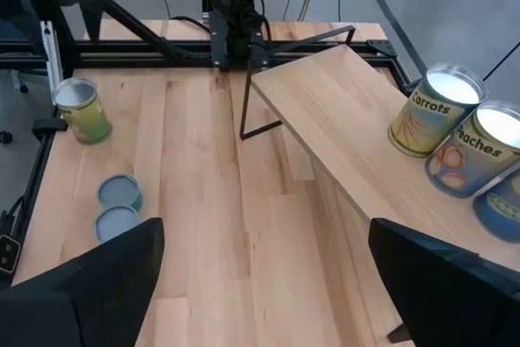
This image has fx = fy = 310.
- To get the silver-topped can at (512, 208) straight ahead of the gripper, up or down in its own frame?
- Down.
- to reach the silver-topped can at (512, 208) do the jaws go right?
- Yep.
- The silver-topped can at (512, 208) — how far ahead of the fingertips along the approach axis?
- 7.8 inches.
